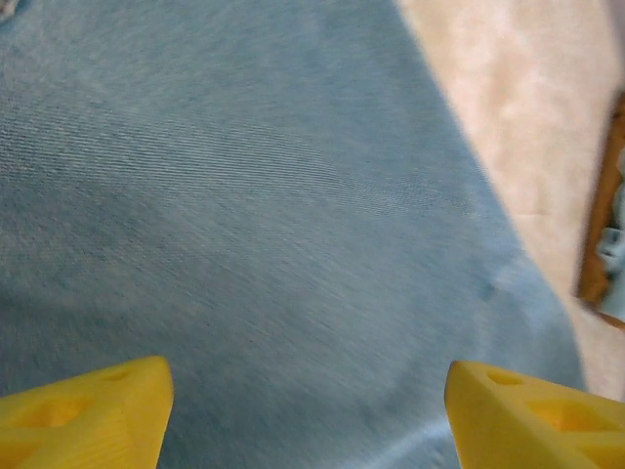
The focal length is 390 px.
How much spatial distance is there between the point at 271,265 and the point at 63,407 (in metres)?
0.101

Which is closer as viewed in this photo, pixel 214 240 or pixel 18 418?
pixel 18 418

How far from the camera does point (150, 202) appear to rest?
0.133 metres

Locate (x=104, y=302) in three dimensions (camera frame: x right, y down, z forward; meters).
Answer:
(-0.067, 0.021, 0.126)

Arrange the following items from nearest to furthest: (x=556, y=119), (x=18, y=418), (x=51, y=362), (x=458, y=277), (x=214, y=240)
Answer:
(x=18, y=418), (x=51, y=362), (x=214, y=240), (x=458, y=277), (x=556, y=119)

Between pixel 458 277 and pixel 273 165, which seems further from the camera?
pixel 458 277

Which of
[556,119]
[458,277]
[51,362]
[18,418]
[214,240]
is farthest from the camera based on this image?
[556,119]

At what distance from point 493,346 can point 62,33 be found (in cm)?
31.3

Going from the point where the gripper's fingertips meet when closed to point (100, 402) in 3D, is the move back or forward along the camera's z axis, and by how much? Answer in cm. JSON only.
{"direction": "back", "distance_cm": 2.6}

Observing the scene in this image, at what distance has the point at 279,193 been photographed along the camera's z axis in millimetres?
165

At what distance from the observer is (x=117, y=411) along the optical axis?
69 millimetres

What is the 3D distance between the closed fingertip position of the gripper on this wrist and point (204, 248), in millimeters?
72

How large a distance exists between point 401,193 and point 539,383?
148mm

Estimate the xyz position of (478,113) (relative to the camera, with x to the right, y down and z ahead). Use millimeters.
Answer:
(123, -89, 273)

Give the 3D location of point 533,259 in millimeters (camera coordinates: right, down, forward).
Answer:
(212, 20, 354)

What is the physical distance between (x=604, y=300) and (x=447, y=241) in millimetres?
316

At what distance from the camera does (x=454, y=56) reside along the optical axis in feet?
0.818

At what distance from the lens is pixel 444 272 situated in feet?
0.793

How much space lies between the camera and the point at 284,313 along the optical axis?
17.3cm

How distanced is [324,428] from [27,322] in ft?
0.440

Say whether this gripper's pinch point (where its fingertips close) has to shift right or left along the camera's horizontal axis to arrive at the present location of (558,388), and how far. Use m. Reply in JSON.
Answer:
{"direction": "right", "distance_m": 0.049}

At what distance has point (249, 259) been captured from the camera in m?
0.159

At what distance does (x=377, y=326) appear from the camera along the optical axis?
8.17 inches

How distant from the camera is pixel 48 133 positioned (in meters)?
0.112

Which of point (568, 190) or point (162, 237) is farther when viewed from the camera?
point (568, 190)

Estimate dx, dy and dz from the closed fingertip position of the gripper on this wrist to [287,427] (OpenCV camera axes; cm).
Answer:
(-0.9, 5.2, 7.9)

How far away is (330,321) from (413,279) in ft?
0.212
